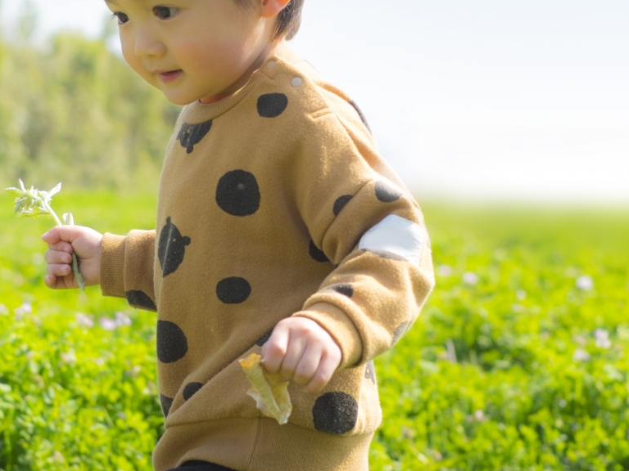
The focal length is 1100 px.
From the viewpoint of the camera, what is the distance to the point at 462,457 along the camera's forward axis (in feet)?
13.2

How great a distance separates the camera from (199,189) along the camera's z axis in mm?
2319

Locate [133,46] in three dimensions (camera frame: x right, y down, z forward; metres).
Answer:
(-0.38, -0.39, 2.26)

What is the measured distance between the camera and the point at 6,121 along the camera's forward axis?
2879 cm

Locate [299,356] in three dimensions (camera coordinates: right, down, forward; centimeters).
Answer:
(-3, 20, 183)

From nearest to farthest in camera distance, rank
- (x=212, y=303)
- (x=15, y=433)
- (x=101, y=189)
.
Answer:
(x=212, y=303), (x=15, y=433), (x=101, y=189)

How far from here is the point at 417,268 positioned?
2.09 metres

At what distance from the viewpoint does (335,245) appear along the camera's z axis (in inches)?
85.3

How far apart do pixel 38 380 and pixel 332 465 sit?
1.74 metres

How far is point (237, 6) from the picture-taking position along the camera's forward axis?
2242 mm

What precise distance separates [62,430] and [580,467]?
1.91 m

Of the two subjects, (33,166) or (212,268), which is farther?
(33,166)

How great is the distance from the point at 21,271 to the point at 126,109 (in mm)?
24582

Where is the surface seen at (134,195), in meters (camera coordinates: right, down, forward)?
(-3.68, -0.81, 22.33)

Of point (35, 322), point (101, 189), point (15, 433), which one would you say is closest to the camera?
point (15, 433)

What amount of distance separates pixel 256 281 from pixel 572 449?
2.23 m

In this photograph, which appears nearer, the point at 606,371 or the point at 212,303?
the point at 212,303

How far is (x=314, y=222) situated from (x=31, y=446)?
5.53 ft

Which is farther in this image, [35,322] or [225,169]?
[35,322]

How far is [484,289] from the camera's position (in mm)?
5747

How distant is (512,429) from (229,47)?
2.32 m

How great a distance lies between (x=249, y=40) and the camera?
2.29 metres

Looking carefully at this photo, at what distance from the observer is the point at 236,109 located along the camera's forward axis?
2.32 m
